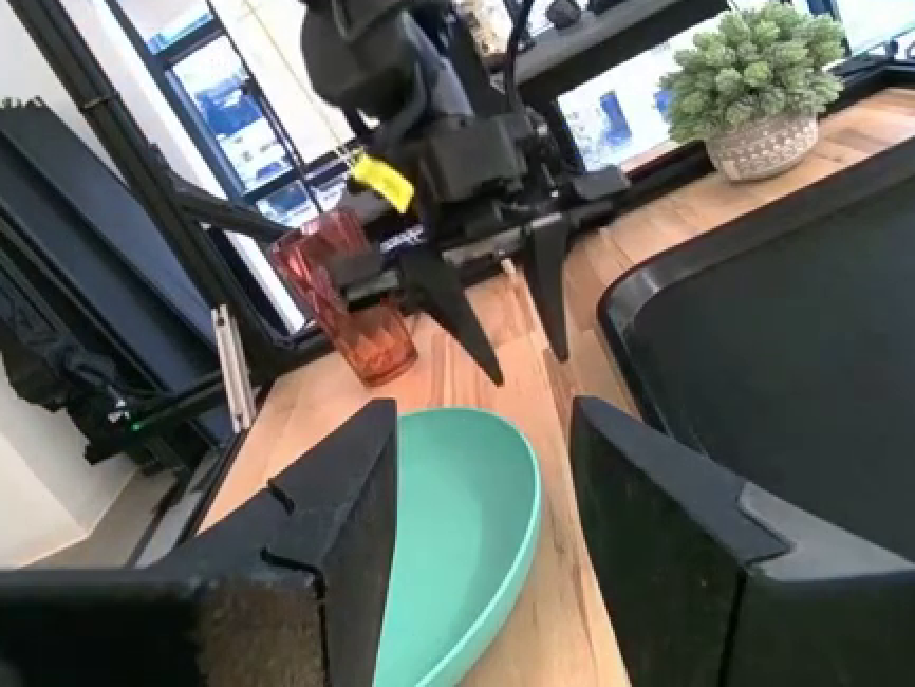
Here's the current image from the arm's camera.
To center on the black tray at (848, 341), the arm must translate right.
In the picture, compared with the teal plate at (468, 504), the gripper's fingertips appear higher.
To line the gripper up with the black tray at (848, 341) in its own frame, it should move 8.8in right and 3.7in down.
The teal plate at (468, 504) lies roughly 12.6in from the fingertips.
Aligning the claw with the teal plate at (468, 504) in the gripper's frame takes 0.6in right and 7.9in down.
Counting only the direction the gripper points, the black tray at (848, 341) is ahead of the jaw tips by 9.9in.
